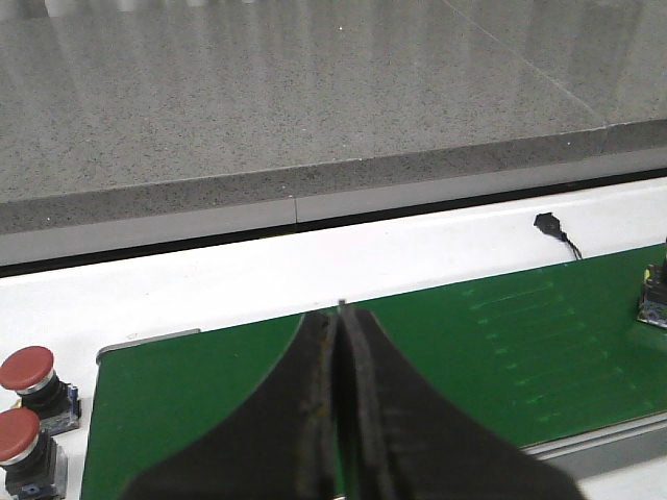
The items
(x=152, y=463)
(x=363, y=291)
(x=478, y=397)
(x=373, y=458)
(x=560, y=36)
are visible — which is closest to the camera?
(x=373, y=458)

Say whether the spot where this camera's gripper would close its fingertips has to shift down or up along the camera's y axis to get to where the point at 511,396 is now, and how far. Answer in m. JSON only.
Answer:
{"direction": "down", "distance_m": 0.085}

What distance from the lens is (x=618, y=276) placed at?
1.477 feet

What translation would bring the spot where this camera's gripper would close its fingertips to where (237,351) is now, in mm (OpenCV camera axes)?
(-75, 62, 285)

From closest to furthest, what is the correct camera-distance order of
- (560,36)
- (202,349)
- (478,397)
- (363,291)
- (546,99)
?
(478,397), (202,349), (363,291), (546,99), (560,36)

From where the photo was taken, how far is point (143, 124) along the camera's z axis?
2.075 ft

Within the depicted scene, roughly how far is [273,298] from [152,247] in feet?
0.543

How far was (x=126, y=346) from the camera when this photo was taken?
40.5 cm

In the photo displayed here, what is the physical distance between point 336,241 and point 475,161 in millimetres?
186

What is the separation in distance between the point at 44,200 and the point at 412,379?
53.6 centimetres

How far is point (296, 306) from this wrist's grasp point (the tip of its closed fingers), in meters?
0.416

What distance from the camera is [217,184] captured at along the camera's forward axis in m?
0.549

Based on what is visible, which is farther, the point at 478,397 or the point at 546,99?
the point at 546,99

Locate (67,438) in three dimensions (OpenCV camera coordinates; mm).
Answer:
(-217, 170, 422)

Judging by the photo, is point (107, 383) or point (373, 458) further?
point (107, 383)

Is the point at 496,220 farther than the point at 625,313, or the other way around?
the point at 496,220

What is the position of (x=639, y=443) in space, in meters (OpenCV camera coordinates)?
(0.219, 0.154, 0.373)

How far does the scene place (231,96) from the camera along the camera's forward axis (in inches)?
27.28

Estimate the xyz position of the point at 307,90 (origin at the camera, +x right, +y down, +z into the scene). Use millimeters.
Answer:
(-36, -191, 706)

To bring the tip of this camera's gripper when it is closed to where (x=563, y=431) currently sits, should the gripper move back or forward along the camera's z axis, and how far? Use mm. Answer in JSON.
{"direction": "forward", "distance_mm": 226}

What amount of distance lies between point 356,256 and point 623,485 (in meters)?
0.317

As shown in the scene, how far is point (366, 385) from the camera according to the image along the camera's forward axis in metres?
0.079

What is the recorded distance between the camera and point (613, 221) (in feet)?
2.026

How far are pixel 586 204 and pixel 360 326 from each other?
0.626m

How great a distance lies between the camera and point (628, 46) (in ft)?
2.532

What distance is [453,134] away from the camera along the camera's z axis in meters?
0.604
